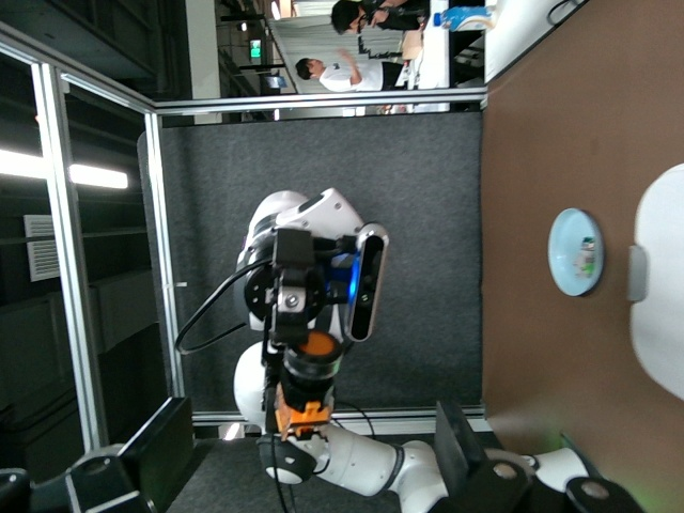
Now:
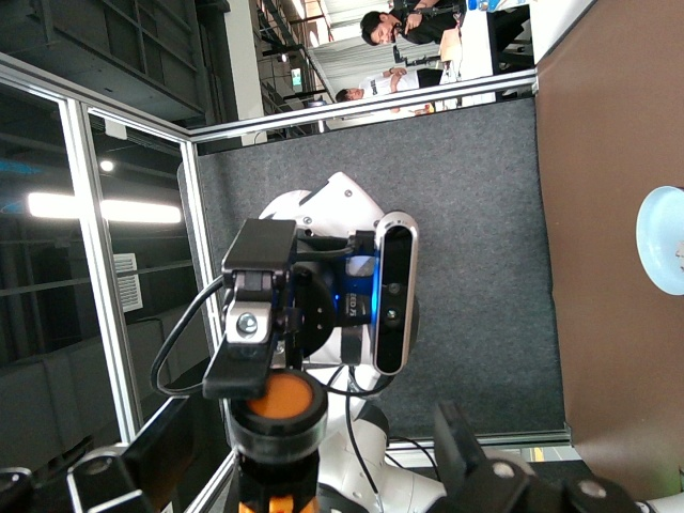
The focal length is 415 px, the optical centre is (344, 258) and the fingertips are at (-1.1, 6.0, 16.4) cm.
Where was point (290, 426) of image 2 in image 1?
[322, 359]
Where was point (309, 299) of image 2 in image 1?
[311, 282]
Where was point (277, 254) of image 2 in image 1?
[306, 257]
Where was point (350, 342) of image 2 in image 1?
[323, 317]
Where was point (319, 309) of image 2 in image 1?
[316, 291]
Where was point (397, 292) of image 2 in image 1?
[369, 282]
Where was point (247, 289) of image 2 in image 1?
[289, 278]
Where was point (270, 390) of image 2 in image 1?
[309, 340]
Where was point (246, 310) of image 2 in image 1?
[291, 292]
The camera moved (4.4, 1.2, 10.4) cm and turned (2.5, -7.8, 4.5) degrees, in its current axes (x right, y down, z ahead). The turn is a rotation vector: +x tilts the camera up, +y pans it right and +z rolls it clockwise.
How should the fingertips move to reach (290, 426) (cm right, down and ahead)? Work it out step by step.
In image 1: (322, 359)
Lens distortion: small
Corrected for the turn = (322, 359) rotated by (-2.5, 7.8, -4.5) degrees = (387, 378)
Parallax in x = 387 − 290 = 97 px
Pixels from centre = 387 − 344 = 43 px
Depth = (focal length × move right − pixels from centre × move ahead) ÷ parallax = (415 × 4.4 − 43 × 10.4) ÷ 97 = (1826 − 447.2) ÷ 97 = 1378.8 ÷ 97 = 14.2 cm
Right of the camera = (x − centre x) × depth ÷ focal length = (290 − 344) × 14.2 ÷ 415 = -1.8 cm
Down from the camera = (y − centre y) × depth ÷ focal length = (426 − 258) × 14.2 ÷ 415 = 5.7 cm
Offset = (right, down, depth) − fingertips = (-1.8, 5.7, 14.2) − (-1.1, 6.0, 16.4) = (-0.7, -0.3, -2.2) cm
Between the fingers? yes
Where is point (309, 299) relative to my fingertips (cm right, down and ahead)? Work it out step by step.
In image 1: (311, 282)
Lens distortion: small
Corrected for the turn = (311, 282) rotated by (-2.5, 7.8, -4.5) degrees = (370, 300)
Parallax in x = 370 − 309 = 61 px
Pixels from centre = 370 − 344 = 26 px
Depth = (focal length × move right − pixels from centre × move ahead) ÷ parallax = (415 × 4.4 − 26 × 10.4) ÷ 61 = (1826 − 270.4) ÷ 61 = 1555.6 ÷ 61 = 25.5 cm
Right of the camera = (x − centre x) × depth ÷ focal length = (309 − 344) × 25.5 ÷ 415 = -2.2 cm
Down from the camera = (y − centre y) × depth ÷ focal length = (299 − 258) × 25.5 ÷ 415 = 2.5 cm
Offset = (right, down, depth) − fingertips = (-2.2, 2.5, 25.5) − (-1.1, 6.0, 16.4) = (-1.1, -3.5, 9.1) cm
Between the fingers? no
